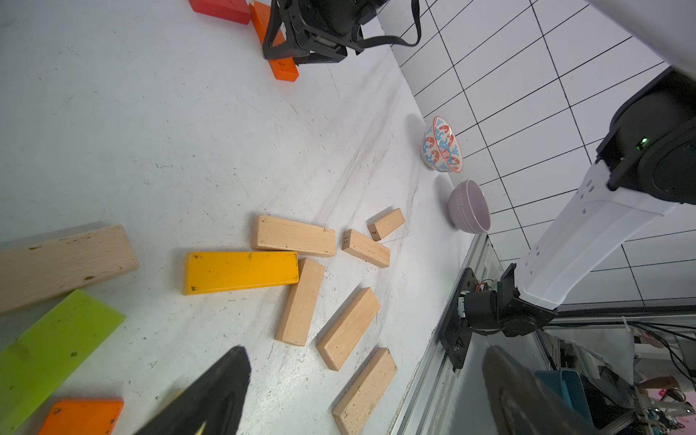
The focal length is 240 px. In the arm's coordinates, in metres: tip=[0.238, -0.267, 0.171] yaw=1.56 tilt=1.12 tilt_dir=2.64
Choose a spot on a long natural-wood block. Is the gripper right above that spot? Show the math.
Long natural-wood block: pixel (337, 345)
Spot straight below the gripper: (225, 351)
Error right in the image ≈ 0.102 m
Error up in the image ≈ 0.003 m
Image right, in the arm's axes = (cos(yaw), sin(yaw)) = (cos(1.56), sin(1.56)) = (0.011, 1.000)
Image up, in the arm's axes = (-sin(yaw), cos(yaw)) = (-1.000, 0.011)
Move = error right × image right + error up × image up = 0.102 × (0.011, 1.000) + 0.003 × (-1.000, 0.011) = (-0.002, 0.102) m
Goal = tip + move = (0.238, -0.267) + (-0.002, 0.102) = (0.236, -0.165) m
Length of the move = √((-0.002)² + 0.102²) = 0.102 m
Lined up (within 0.02 m)? 0.102 ≥ 0.02, so no
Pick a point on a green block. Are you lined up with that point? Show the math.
Green block: pixel (92, 322)
Spot straight below the gripper: (225, 351)
Error right in the image ≈ -0.080 m
Error up in the image ≈ 0.016 m
Image right, in the arm's axes = (cos(yaw), sin(yaw)) = (cos(1.56), sin(1.56)) = (0.011, 1.000)
Image up, in the arm's axes = (-sin(yaw), cos(yaw)) = (-1.000, 0.011)
Move = error right × image right + error up × image up = -0.080 × (0.011, 1.000) + 0.016 × (-1.000, 0.011) = (-0.017, -0.080) m
Goal = tip + move = (0.238, -0.267) + (-0.017, -0.080) = (0.221, -0.347) m
Length of the move = √((-0.017)² + (-0.080)²) = 0.082 m
Lined up (within 0.02 m)? 0.082 ≥ 0.02, so no
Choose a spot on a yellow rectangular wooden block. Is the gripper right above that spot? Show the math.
Yellow rectangular wooden block: pixel (216, 270)
Spot straight below the gripper: (225, 351)
Error right in the image ≈ -0.025 m
Error up in the image ≈ 0.053 m
Image right, in the arm's axes = (cos(yaw), sin(yaw)) = (cos(1.56), sin(1.56)) = (0.011, 1.000)
Image up, in the arm's axes = (-sin(yaw), cos(yaw)) = (-1.000, 0.011)
Move = error right × image right + error up × image up = -0.025 × (0.011, 1.000) + 0.053 × (-1.000, 0.011) = (-0.053, -0.024) m
Goal = tip + move = (0.238, -0.267) + (-0.053, -0.024) = (0.185, -0.291) m
Length of the move = √((-0.053)² + (-0.024)²) = 0.058 m
Lined up (within 0.02 m)? 0.058 ≥ 0.02, so no
